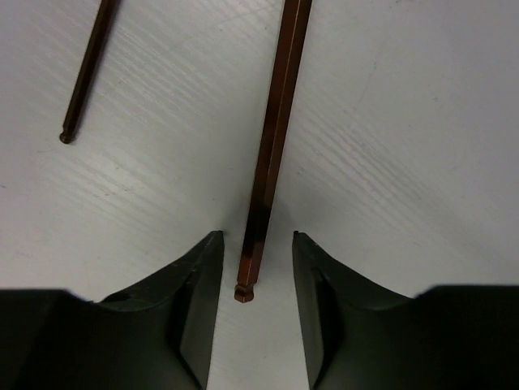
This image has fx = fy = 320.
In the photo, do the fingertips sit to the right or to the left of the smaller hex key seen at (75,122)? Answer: right
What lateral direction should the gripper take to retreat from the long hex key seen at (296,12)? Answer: left
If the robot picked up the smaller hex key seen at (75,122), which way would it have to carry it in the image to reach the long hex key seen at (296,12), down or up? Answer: up
